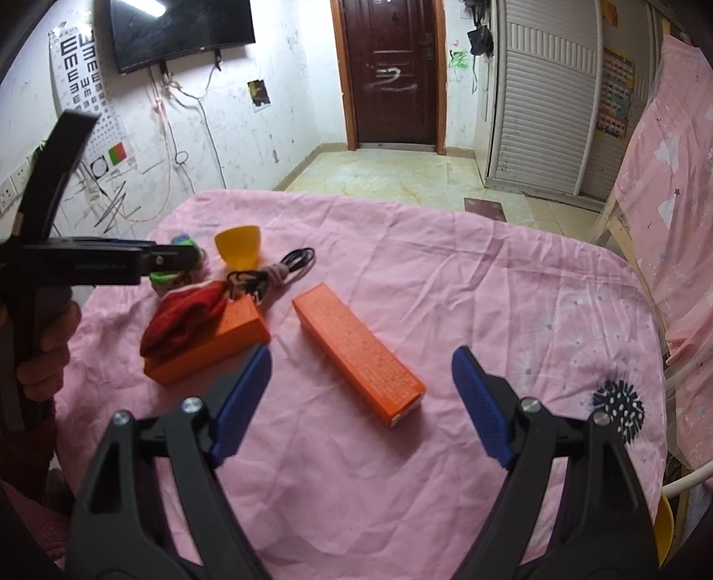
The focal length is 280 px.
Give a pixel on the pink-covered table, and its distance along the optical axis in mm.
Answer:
[446, 277], 191 mm

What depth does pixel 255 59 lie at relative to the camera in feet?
3.999

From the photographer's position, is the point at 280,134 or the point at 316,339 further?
the point at 280,134

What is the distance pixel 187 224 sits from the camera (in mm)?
286

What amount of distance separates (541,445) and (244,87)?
73.08 inches

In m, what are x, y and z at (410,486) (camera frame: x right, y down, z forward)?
(0.024, 0.098, 0.104)

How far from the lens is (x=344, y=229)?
0.241m

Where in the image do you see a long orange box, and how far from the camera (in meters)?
(359, 355), 0.133 meters

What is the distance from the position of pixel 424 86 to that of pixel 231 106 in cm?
161.0

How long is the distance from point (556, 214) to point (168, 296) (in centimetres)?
205.4

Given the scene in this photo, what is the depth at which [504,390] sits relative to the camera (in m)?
0.078

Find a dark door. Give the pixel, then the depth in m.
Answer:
(392, 72), 1.846 m

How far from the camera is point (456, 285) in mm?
185

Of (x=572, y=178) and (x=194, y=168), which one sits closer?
(x=194, y=168)

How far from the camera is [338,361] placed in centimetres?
13.7

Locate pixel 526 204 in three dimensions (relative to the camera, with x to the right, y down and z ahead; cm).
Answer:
(114.7, -53.5, 159.9)

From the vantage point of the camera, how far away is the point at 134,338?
0.173 meters

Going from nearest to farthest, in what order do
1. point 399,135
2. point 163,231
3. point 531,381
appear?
point 531,381 < point 163,231 < point 399,135

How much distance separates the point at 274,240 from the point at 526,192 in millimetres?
2016

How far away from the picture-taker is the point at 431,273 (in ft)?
0.640
